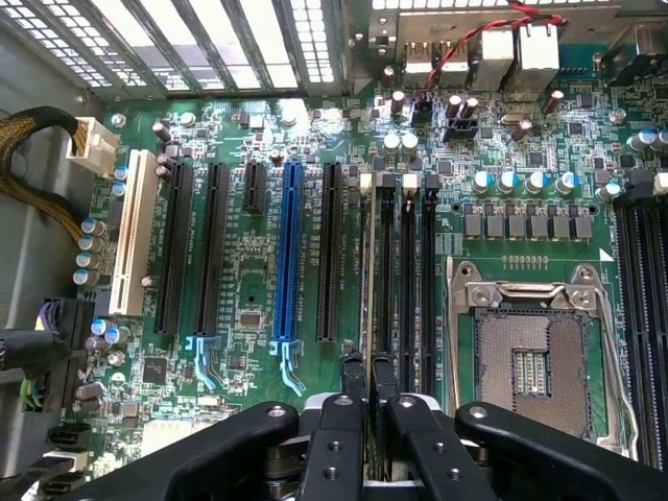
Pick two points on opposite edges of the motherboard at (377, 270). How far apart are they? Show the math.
Physical size ≈ 26.7 cm
Endpoints: (77, 282), (618, 261)
Size in pixels = √((618 - 77)² + (282 - 261)²) = 541 px
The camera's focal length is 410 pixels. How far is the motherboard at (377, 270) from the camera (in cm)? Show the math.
Depth = focal length · physical size / size in pixels = 410 · 26.7 / 541 = 20.2 cm
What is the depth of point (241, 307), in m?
0.207
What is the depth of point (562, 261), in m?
0.195
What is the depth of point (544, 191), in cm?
20.2
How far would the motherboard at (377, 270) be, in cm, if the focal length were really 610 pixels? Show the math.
Depth = focal length · physical size / size in pixels = 610 · 26.7 / 541 = 30.1 cm
